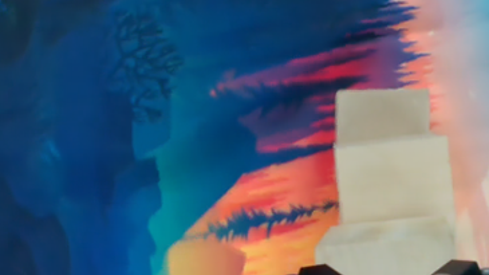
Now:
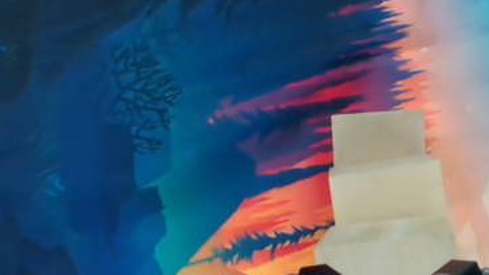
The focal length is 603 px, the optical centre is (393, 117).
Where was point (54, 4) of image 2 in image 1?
out of view
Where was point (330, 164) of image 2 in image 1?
[331, 142]
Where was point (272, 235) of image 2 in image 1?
[269, 213]
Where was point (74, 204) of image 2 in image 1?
[68, 171]
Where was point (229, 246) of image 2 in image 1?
[225, 222]
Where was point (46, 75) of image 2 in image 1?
[45, 38]
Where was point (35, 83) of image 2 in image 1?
[34, 46]
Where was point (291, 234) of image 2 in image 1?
[288, 212]
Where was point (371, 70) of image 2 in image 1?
[376, 50]
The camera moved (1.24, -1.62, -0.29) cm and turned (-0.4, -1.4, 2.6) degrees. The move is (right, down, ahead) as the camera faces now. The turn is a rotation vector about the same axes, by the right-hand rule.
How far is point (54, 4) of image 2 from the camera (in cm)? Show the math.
Same point in image 1: out of view, so can't triangulate
Estimated depth ≈ 42.0 cm
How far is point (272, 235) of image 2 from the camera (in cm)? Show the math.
Same point in image 1: (269, 213)
Lens distortion: small
Without the rotation = (269, 213) rotated by (0.4, 1.4, -2.6) degrees = (289, 213)
Disparity in y = 213 - 235 = -22 px
Pixels from centre = 213 - 117 = 96 px
Depth = (focal length · move down - pixels from centre · move ahead) / disparity = (603 · (-1.62) - 96 · (-0.29)) / (-22) = (-976.86 - (-27.84)) / (-22) = -949.02 / (-22) = 43.1 cm
